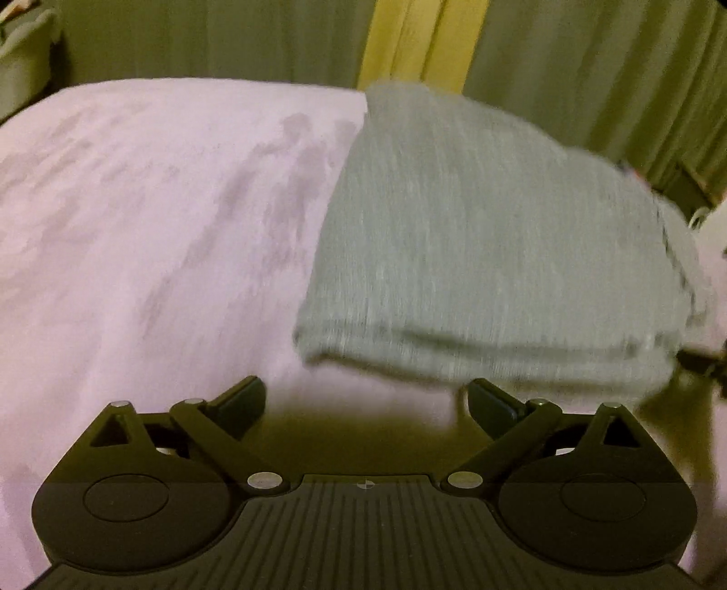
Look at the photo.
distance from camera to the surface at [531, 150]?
23.5 centimeters
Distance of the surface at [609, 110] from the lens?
85.4 centimeters
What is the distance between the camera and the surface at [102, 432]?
6.7 centimeters
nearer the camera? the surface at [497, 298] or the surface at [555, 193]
the surface at [497, 298]
